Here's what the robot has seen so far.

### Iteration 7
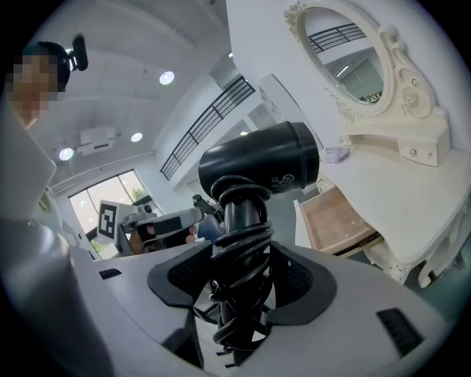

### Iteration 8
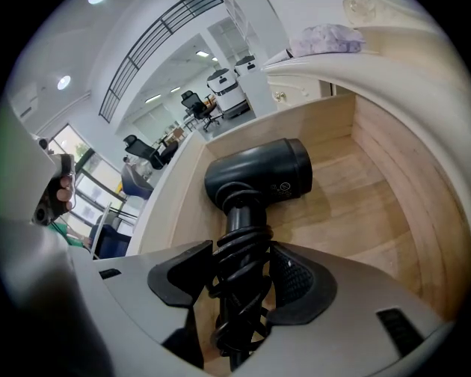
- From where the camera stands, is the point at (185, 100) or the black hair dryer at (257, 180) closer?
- The black hair dryer at (257, 180).
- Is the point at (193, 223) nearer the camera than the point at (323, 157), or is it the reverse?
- The point at (193, 223).
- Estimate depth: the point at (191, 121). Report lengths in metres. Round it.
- 3.2 meters.
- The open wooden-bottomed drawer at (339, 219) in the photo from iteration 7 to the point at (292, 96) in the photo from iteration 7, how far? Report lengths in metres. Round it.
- 1.6 meters.
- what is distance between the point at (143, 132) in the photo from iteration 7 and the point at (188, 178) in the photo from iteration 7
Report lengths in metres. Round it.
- 3.0 meters.
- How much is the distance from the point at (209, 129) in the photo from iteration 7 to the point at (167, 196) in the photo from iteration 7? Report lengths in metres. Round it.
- 3.7 meters.
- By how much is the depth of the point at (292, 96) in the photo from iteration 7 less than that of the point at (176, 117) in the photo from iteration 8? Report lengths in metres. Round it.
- 2.9 meters.
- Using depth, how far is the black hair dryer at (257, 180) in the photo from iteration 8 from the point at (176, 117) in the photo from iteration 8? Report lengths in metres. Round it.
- 5.7 meters.
